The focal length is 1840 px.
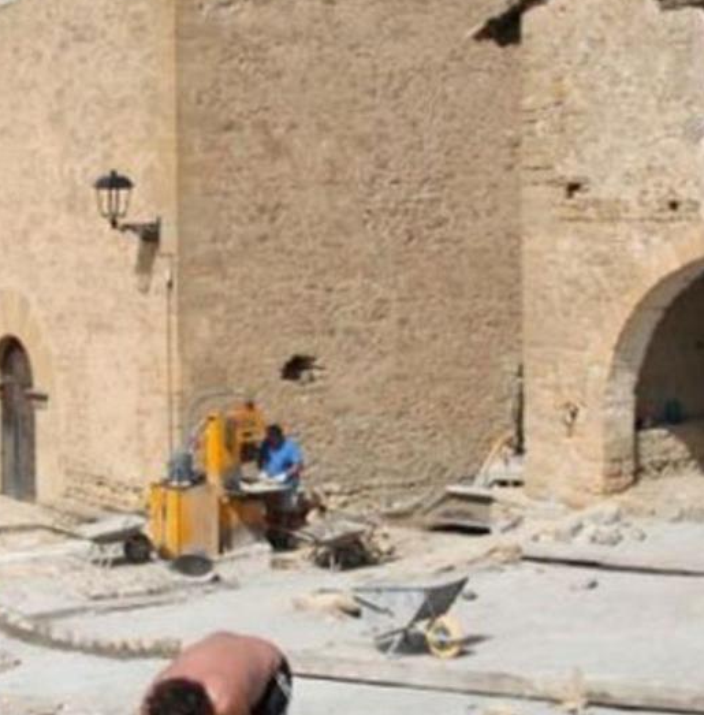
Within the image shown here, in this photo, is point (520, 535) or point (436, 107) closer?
point (520, 535)

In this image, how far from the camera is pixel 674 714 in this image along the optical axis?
10236 mm

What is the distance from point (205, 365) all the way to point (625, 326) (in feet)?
13.1

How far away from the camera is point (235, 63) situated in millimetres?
17986

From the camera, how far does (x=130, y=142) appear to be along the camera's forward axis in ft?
60.0

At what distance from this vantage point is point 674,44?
16490 millimetres

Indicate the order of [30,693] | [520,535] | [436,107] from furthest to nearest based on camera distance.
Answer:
[436,107] → [520,535] → [30,693]

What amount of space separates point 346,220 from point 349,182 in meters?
0.39

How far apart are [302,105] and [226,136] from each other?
0.98 meters

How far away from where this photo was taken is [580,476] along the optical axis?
1751cm

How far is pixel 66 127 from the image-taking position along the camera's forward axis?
63.5 ft

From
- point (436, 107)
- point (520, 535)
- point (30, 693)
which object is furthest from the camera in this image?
point (436, 107)

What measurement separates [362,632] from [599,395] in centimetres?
503

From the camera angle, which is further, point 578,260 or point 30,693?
point 578,260

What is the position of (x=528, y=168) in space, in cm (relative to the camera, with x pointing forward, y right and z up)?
(1772, 166, 179)

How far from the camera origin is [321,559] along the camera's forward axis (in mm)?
16373

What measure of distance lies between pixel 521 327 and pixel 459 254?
3.61ft

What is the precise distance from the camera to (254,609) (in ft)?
46.7

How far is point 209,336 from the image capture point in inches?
705

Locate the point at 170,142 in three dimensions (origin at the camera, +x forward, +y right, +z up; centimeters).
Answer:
(1762, -175, 207)

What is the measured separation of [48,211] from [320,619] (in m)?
7.80

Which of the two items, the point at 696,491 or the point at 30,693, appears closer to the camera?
the point at 30,693

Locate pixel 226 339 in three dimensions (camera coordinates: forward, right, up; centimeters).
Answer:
(1801, -123, 17)
